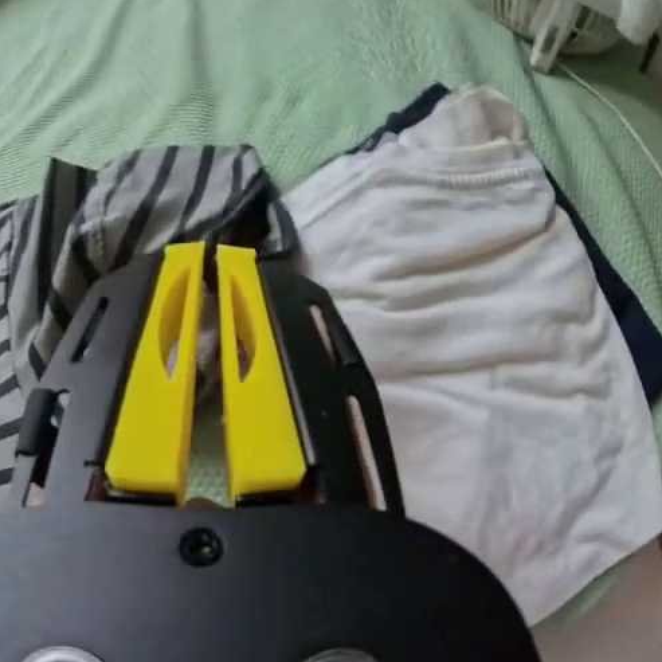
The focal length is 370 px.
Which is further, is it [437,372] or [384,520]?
[437,372]

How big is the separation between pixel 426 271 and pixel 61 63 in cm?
53.7

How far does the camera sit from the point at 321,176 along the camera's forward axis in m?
0.234

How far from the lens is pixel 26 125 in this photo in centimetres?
29.0

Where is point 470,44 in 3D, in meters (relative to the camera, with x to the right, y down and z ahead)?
(0.170, -0.282, 0.318)

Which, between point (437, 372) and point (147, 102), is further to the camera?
point (147, 102)

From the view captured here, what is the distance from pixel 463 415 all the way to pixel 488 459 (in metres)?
0.029

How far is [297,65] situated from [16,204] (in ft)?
1.036

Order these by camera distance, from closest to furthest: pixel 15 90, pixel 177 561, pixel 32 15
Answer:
pixel 177 561 < pixel 15 90 < pixel 32 15

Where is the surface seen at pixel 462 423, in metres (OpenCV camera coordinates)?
(0.074, 0.052, 0.208)

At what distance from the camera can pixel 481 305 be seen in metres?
0.219

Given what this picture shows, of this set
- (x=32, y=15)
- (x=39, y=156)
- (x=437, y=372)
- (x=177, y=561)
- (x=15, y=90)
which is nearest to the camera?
(x=177, y=561)

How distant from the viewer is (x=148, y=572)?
0.043m

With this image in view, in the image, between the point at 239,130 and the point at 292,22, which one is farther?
the point at 292,22

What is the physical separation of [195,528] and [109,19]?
64.1 centimetres

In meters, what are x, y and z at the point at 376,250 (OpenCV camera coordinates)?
(0.027, -0.044, 0.210)

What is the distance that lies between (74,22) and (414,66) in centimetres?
54.3

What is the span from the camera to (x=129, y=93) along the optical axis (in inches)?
11.87

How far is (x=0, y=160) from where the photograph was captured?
27.3 centimetres

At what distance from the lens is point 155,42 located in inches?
13.02

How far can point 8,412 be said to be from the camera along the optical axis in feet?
0.673

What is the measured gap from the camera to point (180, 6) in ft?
1.160

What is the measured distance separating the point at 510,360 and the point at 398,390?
0.236 feet
